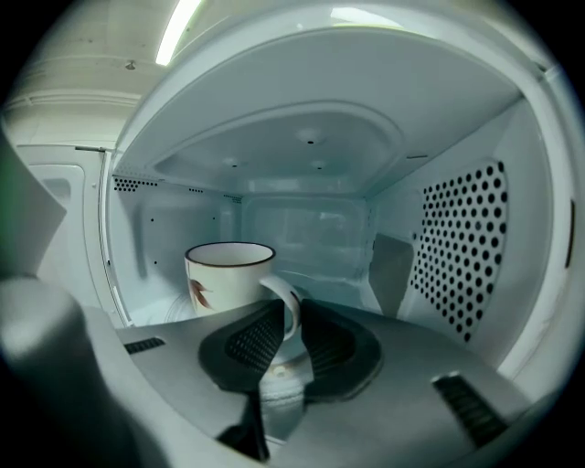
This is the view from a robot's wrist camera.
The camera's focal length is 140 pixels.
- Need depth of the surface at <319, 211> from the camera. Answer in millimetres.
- 265 mm
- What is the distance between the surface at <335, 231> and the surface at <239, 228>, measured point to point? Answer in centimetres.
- 21.9 cm
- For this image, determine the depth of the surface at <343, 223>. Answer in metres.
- 0.248 m
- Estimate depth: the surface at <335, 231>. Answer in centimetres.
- 25.6 cm
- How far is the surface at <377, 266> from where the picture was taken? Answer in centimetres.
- 15.1 cm
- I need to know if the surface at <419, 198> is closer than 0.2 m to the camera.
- Yes
